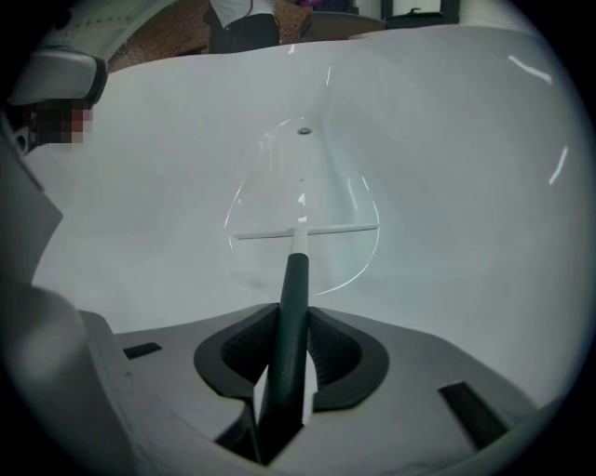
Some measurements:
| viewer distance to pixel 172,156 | 332 mm |
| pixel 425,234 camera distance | 186 mm |
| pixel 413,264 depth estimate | 197 mm |
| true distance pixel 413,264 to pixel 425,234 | 54 mm |
